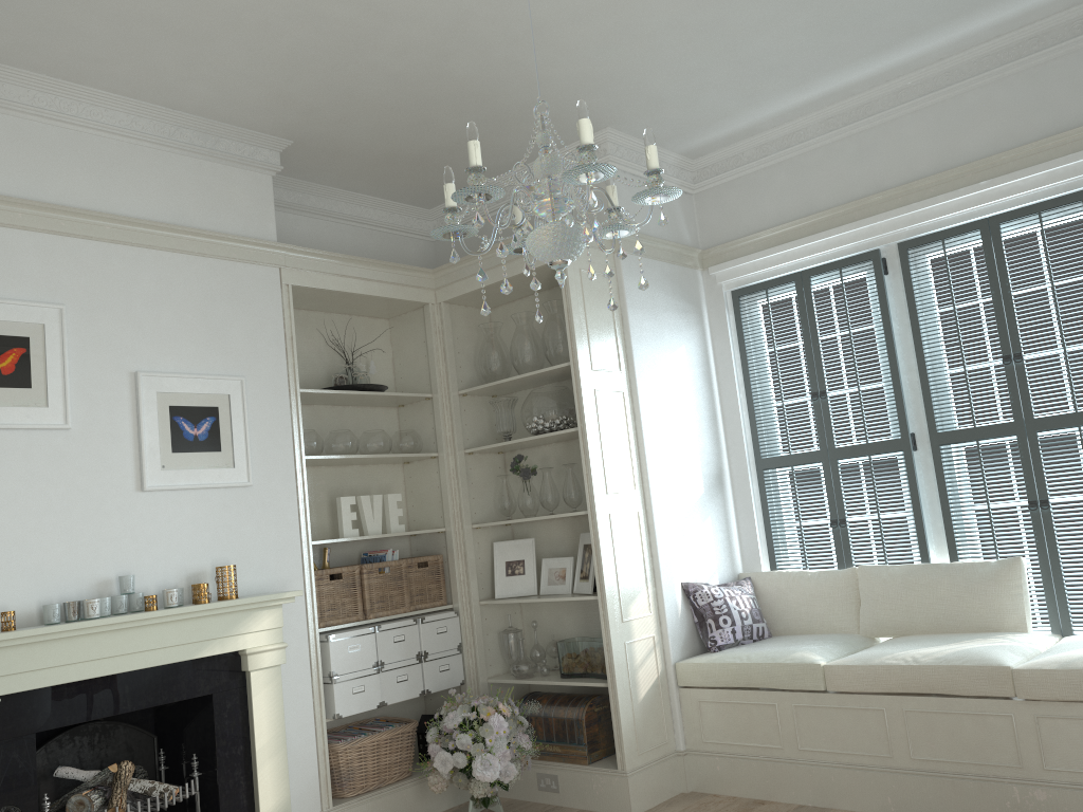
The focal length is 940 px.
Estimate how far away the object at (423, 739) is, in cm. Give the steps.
Edge pixels: (426, 713), (421, 763)
Real size: about 26.0 cm
Size in pixels = sqrt((426 - 421)^2 + (763 - 713)^2) = 50 px
Depth = focal length * real size / size in pixels = 940 * 26.0 / 50 = 488.8 cm
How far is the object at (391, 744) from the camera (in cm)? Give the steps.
Edge pixels: (393, 717), (393, 779)
Real size: about 31.0 cm
Size in pixels = 779 - 717 = 62 px
Depth = focal length * real size / size in pixels = 940 * 31.0 / 62 = 470.0 cm
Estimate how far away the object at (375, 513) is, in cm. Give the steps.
Edge pixels: (337, 518), (404, 513)
Real size: about 34.8 cm
Size in pixels = sqrt((404 - 337)^2 + (518 - 513)^2) = 67 px
Depth = focal length * real size / size in pixels = 940 * 34.8 / 67 = 488.2 cm
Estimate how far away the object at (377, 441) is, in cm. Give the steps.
Edge pixels: (359, 441), (391, 441)
Real size: about 17.3 cm
Size in pixels = 391 - 359 = 32 px
Depth = focal length * real size / size in pixels = 940 * 17.3 / 32 = 508.2 cm
